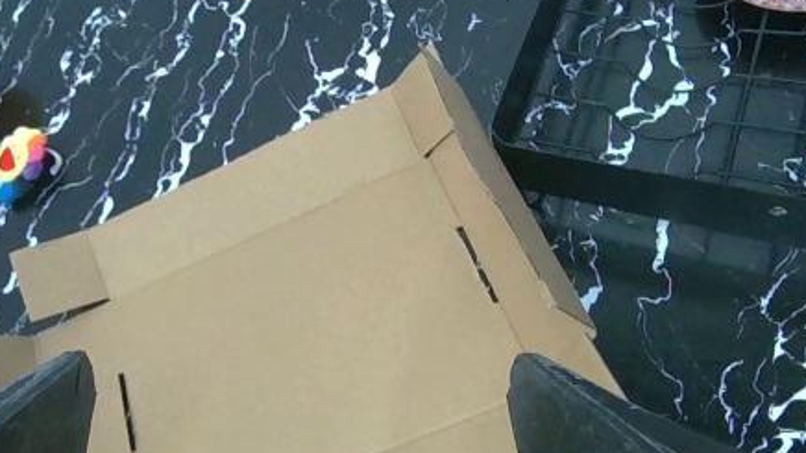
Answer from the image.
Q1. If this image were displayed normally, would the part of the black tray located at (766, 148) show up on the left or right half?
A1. right

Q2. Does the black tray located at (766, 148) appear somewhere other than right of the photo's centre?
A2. no

